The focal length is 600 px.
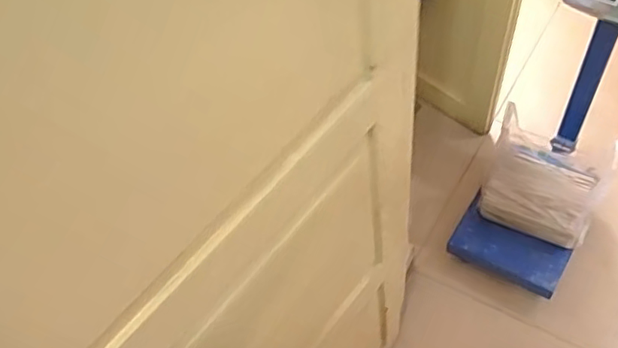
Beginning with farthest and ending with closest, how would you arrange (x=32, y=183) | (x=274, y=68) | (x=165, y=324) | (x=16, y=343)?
1. (x=165, y=324)
2. (x=274, y=68)
3. (x=16, y=343)
4. (x=32, y=183)

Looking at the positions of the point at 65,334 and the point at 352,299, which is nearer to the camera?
the point at 65,334

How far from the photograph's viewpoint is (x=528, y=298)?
1548mm

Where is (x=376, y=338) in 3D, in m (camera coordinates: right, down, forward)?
(0.156, 0.378, 1.329)

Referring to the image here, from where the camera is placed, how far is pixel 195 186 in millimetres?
528

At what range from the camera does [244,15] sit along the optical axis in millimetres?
478

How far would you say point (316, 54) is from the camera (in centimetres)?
58.0

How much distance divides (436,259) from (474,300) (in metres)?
0.153

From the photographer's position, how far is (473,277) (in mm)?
1591

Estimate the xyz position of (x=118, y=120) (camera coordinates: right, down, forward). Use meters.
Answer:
(-0.129, -0.035, 0.430)

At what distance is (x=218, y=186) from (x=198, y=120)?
82 mm

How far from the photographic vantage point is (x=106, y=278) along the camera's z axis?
0.500m

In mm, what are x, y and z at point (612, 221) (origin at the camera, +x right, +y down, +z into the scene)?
(858, 134, 1615)

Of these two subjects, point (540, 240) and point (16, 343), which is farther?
point (540, 240)

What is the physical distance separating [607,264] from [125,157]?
4.874ft

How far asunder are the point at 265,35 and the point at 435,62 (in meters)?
1.348

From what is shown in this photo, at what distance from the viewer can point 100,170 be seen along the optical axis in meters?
0.445

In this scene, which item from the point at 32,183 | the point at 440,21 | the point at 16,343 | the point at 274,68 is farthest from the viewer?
the point at 440,21

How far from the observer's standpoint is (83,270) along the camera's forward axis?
482mm

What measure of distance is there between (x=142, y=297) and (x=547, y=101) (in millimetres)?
1808

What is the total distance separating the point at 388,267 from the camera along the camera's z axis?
113.3cm

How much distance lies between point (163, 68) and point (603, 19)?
125.9cm
